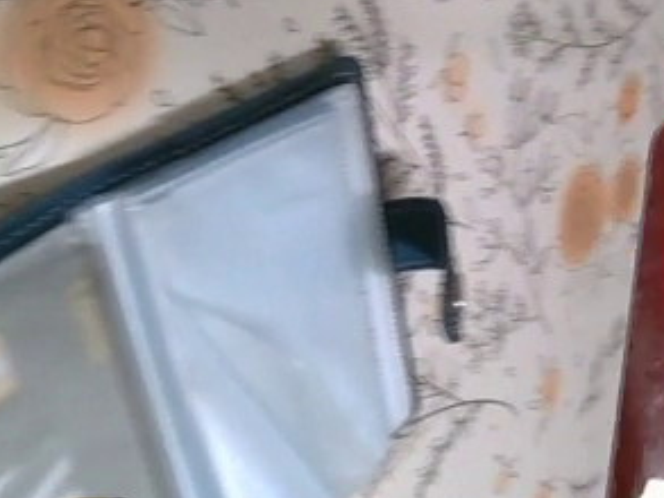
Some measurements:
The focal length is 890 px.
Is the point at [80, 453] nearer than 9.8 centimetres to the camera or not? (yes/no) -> no
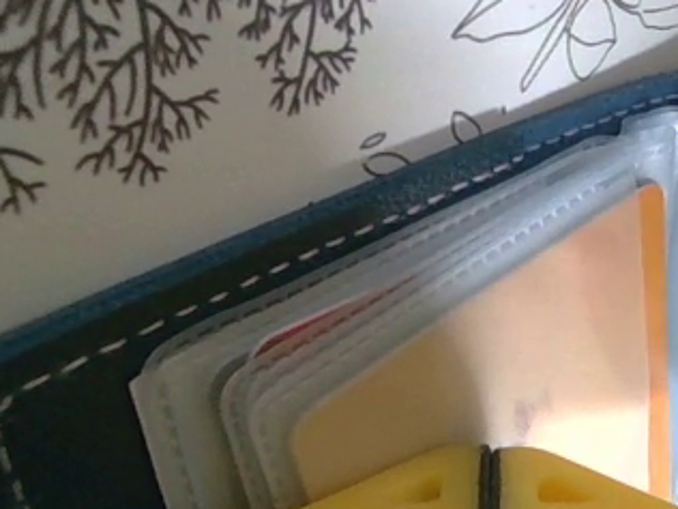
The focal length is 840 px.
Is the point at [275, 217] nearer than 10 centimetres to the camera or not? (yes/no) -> yes
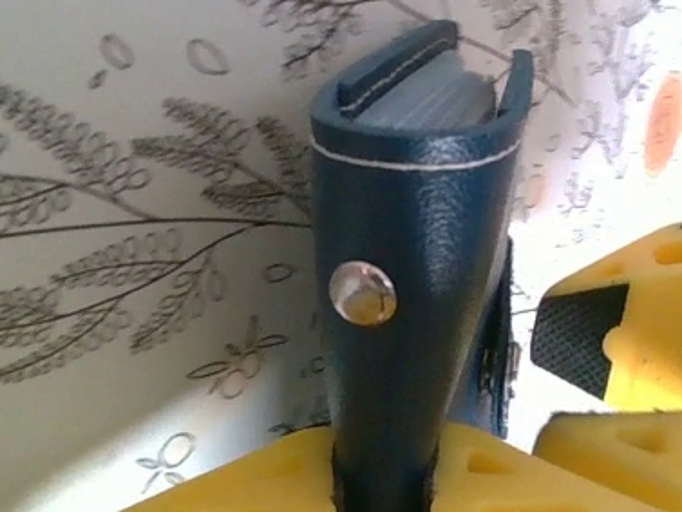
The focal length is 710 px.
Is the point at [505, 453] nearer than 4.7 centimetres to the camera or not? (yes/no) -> no
